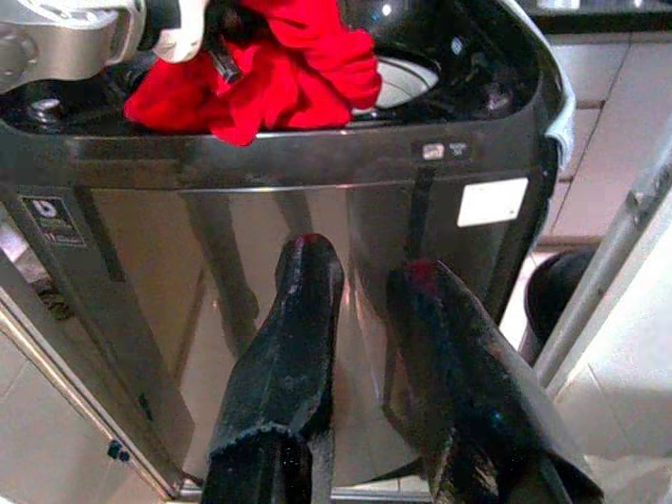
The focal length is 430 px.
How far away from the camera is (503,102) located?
0.364m

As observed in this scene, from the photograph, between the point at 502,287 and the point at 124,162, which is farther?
the point at 502,287

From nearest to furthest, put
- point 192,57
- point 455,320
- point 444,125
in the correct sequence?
1. point 455,320
2. point 192,57
3. point 444,125

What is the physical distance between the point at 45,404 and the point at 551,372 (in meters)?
0.622

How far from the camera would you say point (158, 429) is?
2.319 feet

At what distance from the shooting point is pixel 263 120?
1.095ft

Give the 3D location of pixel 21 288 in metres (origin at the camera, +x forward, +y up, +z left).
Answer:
(0.500, -0.049, 0.369)

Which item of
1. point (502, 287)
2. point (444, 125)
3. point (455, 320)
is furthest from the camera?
point (502, 287)

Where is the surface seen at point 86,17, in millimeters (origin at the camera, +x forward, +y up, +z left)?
(203, 110, 118)

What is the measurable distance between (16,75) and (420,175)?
0.919ft

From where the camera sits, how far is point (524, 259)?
454 millimetres

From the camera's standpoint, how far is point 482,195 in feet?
1.263

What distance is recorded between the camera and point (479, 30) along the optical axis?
1.577 ft

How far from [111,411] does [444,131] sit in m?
0.639

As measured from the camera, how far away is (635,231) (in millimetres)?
325

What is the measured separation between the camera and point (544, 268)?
0.803 metres

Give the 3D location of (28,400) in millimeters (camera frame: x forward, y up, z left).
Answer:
(526, -191, 379)

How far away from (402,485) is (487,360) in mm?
901

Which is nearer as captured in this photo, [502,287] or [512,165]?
[512,165]

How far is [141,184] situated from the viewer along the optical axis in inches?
14.96

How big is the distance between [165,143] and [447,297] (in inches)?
13.06

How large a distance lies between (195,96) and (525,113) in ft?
0.853

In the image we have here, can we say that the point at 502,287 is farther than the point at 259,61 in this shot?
Yes
